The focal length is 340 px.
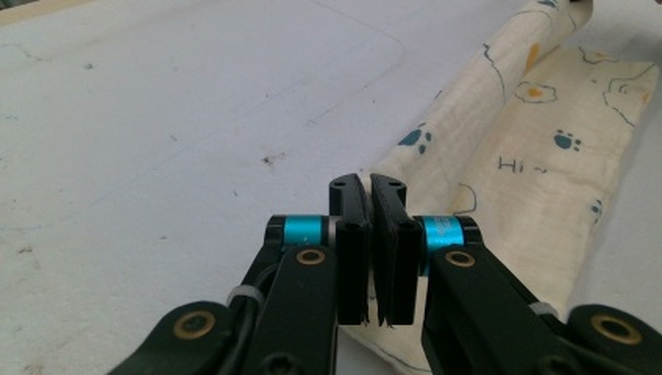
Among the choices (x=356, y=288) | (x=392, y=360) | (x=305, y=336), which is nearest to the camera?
(x=305, y=336)

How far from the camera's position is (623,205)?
18.8 cm

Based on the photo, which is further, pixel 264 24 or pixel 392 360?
pixel 264 24

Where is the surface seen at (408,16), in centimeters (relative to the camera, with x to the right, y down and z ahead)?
(7.6, -16.3, 32.3)

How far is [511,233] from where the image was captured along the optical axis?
169 millimetres

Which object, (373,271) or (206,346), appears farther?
(373,271)

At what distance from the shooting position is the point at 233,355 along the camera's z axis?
54mm

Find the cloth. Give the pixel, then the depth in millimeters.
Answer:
(500, 147), 202 millimeters

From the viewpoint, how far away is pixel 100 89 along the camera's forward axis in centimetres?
22.0

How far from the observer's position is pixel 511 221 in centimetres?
17.4

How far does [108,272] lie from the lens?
14.1cm

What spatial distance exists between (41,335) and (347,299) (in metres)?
0.12

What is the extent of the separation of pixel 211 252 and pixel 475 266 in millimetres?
118

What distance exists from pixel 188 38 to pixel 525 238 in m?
0.28

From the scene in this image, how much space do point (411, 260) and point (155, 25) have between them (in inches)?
11.73

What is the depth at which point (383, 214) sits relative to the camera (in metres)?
0.09

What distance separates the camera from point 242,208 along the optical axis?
16.8 cm

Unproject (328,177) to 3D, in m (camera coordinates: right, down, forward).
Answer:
(0.000, -0.005, 0.185)
